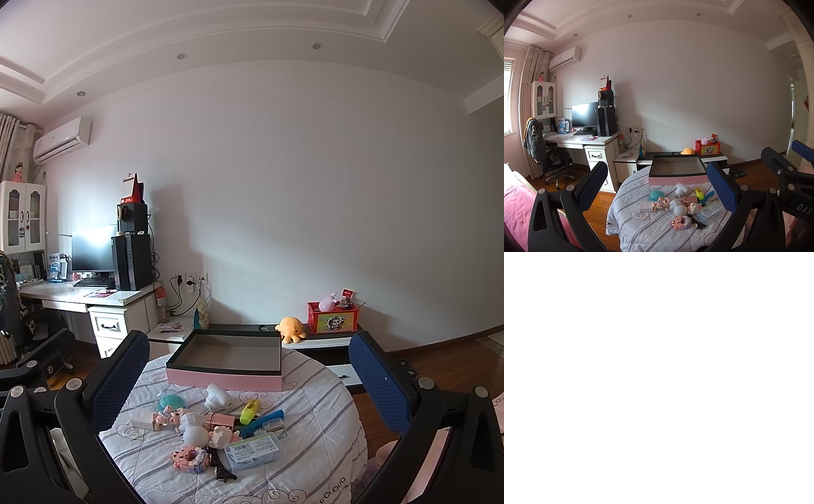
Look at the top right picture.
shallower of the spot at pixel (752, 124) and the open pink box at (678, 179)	open pink box at (678, 179)
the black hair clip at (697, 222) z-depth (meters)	0.27
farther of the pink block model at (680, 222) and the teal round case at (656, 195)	teal round case
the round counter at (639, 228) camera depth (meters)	0.27
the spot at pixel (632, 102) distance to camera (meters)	1.65
